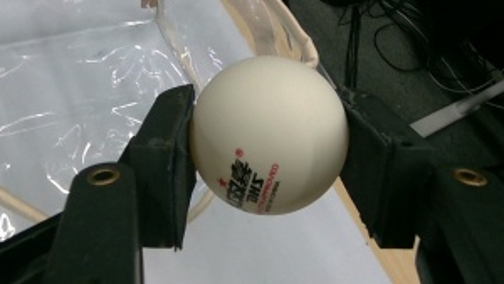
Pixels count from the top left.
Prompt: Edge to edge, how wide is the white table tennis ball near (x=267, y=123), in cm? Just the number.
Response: 3.6

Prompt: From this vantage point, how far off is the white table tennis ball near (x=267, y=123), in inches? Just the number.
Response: 3.0

